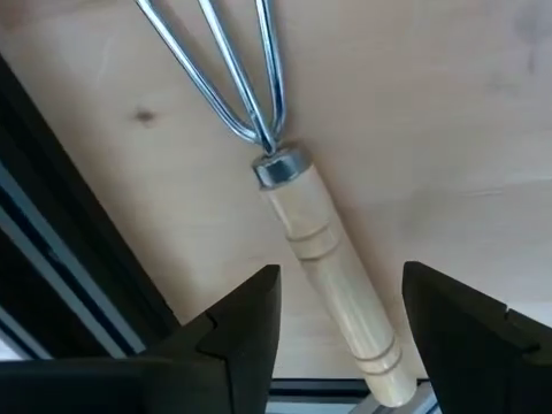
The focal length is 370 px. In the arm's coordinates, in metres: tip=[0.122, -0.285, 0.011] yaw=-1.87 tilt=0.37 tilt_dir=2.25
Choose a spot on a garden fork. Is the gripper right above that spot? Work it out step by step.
Garden fork: pixel (319, 270)
Spot straight below the gripper: (339, 271)
Error right in the picture ≈ -0.006 m
Error up in the picture ≈ 0.000 m
Picture right, in the arm's axes = (cos(yaw), sin(yaw)) = (cos(-1.87), sin(-1.87)) = (-0.295, -0.956)
Picture up, in the arm's axes = (-sin(yaw), cos(yaw)) = (0.956, -0.295)
Move = error right × picture right + error up × picture up = -0.006 × (-0.295, -0.956) + 0.000 × (0.956, -0.295) = (0.002, 0.006) m
Goal = tip + move = (0.122, -0.285) + (0.002, 0.006) = (0.124, -0.279) m
Distance to move = √(0.002² + 0.006²) = 0.006 m
Lined up (within 0.02 m)? 0.006 < 0.02, so yes
